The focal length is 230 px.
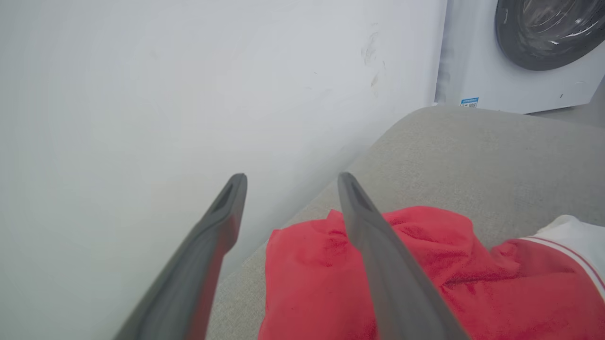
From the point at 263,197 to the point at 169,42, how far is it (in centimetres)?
29.6

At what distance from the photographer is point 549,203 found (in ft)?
0.86

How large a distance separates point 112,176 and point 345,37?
461 millimetres

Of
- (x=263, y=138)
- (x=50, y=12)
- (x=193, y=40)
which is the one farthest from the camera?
(x=263, y=138)

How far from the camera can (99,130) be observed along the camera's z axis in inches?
10.60

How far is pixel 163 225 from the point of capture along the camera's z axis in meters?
0.35

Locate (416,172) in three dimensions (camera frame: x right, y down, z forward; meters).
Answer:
(0.184, 0.016, 0.365)

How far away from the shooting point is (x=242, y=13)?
1.070ft

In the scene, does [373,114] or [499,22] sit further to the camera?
[499,22]

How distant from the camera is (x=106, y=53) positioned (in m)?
0.25

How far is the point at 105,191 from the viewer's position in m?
0.29

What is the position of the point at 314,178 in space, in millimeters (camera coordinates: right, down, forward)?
(31, 36, 534)

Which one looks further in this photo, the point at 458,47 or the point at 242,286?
the point at 458,47

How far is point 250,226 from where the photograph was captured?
46.4 cm

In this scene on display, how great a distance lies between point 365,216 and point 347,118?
0.48 m

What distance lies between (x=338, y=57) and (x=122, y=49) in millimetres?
357

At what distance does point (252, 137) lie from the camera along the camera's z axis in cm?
40.1

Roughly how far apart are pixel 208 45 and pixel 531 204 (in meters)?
0.46

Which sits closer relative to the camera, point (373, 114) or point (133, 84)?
point (133, 84)

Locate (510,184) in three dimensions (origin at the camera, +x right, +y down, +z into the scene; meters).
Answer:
(0.284, 0.030, 0.301)

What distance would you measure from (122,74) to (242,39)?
16.4cm

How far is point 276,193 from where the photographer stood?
0.48m

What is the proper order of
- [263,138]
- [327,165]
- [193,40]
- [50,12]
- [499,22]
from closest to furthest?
[50,12], [193,40], [263,138], [327,165], [499,22]
